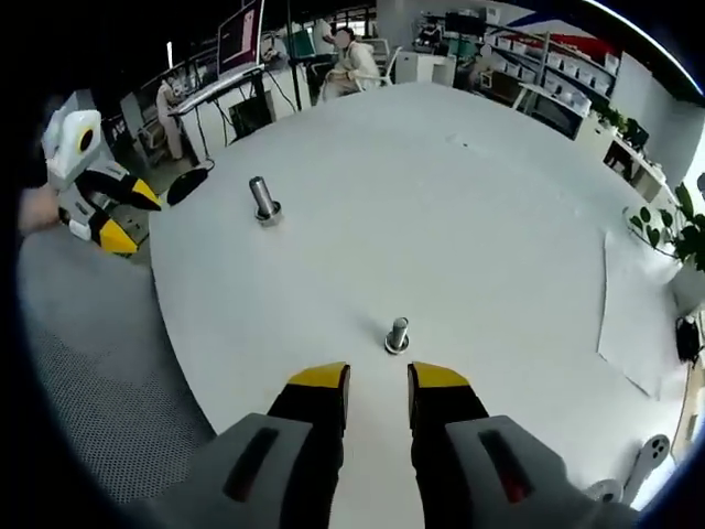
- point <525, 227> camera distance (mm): 274
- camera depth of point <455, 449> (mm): 41
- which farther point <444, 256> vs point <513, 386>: point <444, 256>
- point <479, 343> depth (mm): 191
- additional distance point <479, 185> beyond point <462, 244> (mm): 68
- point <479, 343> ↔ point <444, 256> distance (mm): 103
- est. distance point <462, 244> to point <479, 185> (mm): 138
